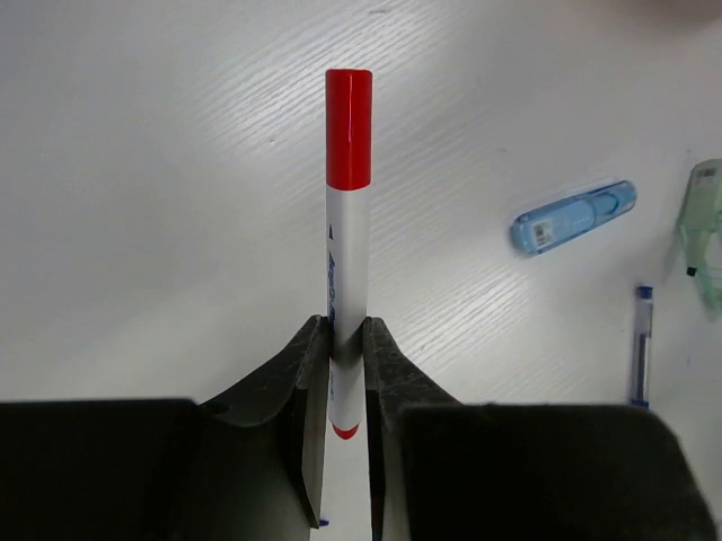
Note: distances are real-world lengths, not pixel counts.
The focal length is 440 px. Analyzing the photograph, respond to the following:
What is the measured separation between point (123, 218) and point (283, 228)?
8.2cm

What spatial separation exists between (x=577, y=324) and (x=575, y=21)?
7.51 inches

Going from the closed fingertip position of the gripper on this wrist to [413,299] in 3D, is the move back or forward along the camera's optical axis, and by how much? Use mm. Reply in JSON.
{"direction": "forward", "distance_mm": 118}

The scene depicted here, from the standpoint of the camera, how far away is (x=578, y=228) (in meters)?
0.272

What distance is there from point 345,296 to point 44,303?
0.597 ft

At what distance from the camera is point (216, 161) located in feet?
0.762

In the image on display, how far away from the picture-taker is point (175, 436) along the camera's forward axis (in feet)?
0.125

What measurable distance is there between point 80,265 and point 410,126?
0.630ft

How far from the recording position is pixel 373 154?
25.1 cm

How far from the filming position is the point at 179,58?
222 millimetres

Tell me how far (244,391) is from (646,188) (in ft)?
1.021

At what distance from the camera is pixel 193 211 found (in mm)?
233

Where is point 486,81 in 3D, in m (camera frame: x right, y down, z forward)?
(0.072, -0.115, 0.259)

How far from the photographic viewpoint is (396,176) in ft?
0.837

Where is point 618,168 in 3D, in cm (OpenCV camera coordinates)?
(16.7, -7.1, 28.8)

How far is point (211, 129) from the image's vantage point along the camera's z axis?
230 mm

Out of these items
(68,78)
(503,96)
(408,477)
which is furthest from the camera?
(503,96)

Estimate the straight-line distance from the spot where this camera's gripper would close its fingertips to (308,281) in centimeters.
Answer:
10.7

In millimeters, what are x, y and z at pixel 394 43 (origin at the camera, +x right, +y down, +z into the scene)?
(17, -130, 245)

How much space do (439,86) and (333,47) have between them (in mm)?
64

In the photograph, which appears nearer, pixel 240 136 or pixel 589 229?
pixel 240 136

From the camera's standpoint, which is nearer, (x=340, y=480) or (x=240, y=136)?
(x=240, y=136)

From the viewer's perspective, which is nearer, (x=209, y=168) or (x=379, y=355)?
(x=379, y=355)

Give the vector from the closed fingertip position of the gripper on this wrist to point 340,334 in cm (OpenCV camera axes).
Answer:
(-0.2, 0.2, -1.1)

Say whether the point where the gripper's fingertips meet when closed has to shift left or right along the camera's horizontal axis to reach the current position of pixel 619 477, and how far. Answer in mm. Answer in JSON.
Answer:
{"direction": "right", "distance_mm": 24}

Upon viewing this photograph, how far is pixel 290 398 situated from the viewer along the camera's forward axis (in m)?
0.079

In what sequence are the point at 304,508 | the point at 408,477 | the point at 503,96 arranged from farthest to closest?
the point at 503,96 > the point at 304,508 > the point at 408,477
